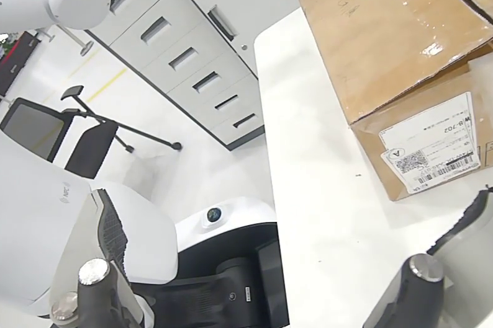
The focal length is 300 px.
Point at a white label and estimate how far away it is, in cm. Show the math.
Location: (432, 147)
Opposite edges: (388, 164), (474, 129)
Span in the image = sqrt((474 - 388)^2 + (164 - 129)^2) = 93 px
Real span ≈ 8.4 cm
Depth = focal length * real span / span in the image = 300 * 8.4 / 93 = 27.1 cm
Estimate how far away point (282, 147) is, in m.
0.510
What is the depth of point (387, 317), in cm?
6.9
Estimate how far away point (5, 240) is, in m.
0.361
